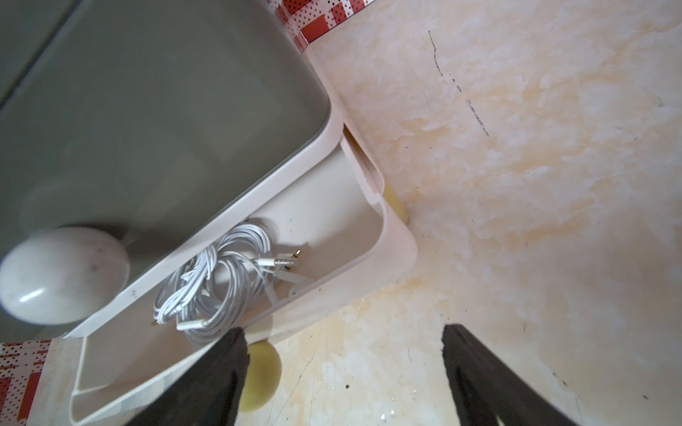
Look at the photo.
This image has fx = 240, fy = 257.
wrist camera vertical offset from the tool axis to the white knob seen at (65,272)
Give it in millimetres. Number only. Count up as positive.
39
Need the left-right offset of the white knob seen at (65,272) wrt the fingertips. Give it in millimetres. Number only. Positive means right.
-85
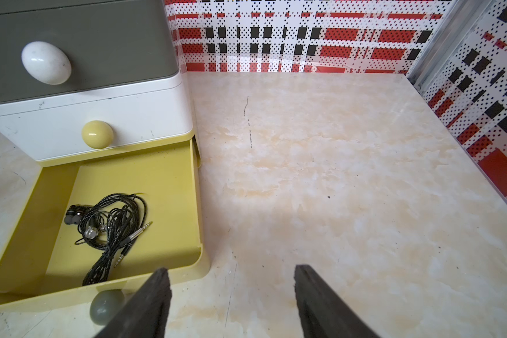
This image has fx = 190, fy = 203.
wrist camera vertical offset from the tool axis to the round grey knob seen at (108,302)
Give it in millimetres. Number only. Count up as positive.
-96
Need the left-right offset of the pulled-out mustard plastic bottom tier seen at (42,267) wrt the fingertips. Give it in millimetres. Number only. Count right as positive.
-225
